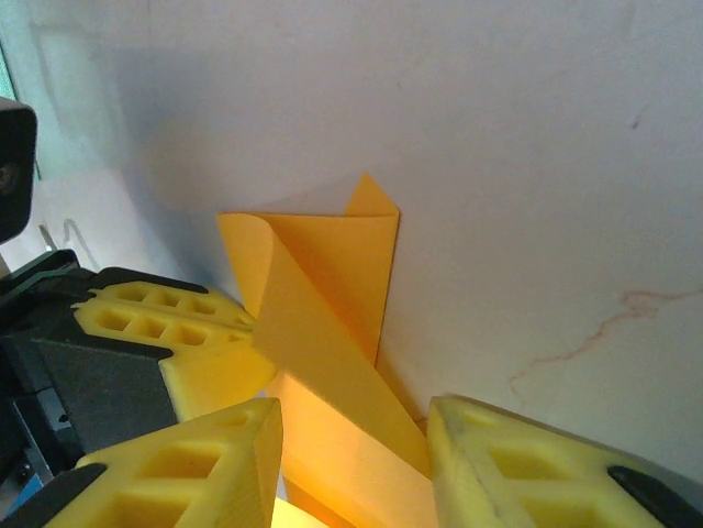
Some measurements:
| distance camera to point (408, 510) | 0.12 meters |
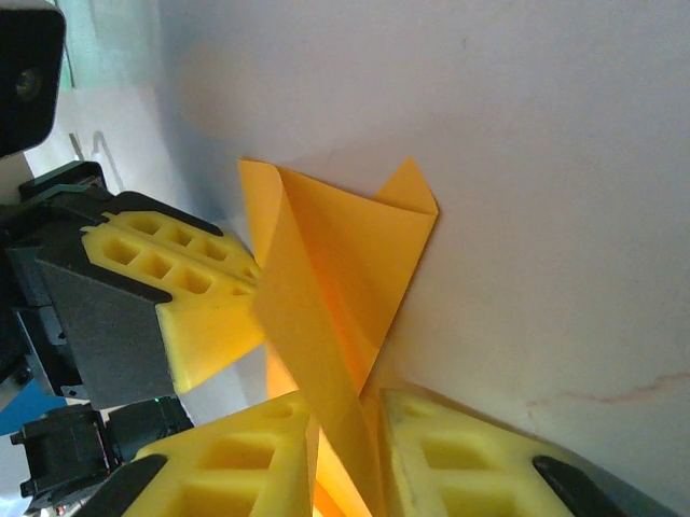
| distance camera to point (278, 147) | 0.12 meters |
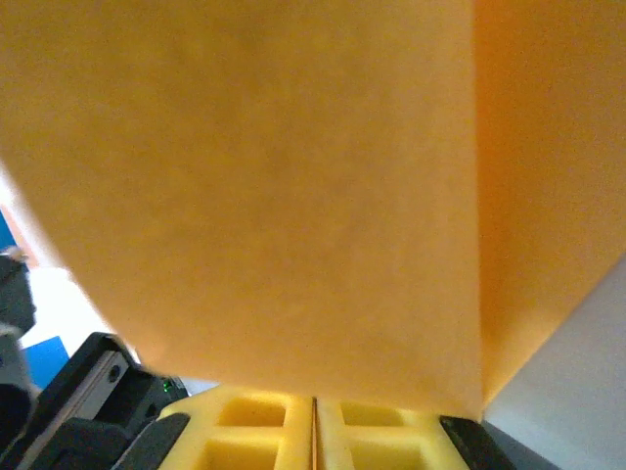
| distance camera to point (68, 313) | 0.63 meters |
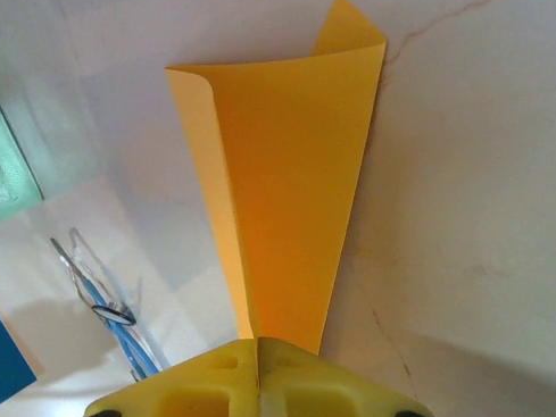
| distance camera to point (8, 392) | 0.65 meters |
